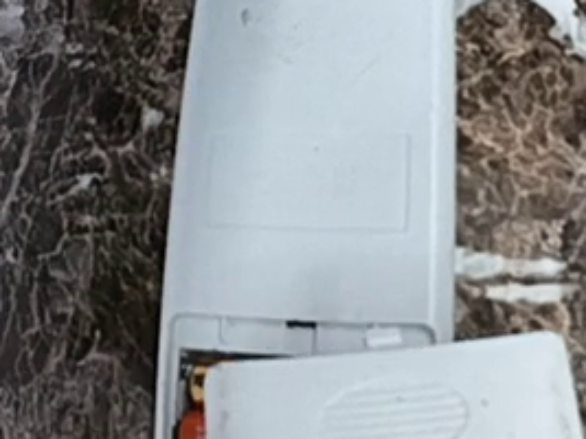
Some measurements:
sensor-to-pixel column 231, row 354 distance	14 centimetres.
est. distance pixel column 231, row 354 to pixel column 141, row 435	3 centimetres.
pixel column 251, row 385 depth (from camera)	10 centimetres.
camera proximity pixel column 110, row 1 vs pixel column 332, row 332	Pixel column 332, row 332.
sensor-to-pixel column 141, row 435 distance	15 centimetres.
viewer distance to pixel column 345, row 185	14 centimetres.
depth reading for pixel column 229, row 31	15 centimetres.
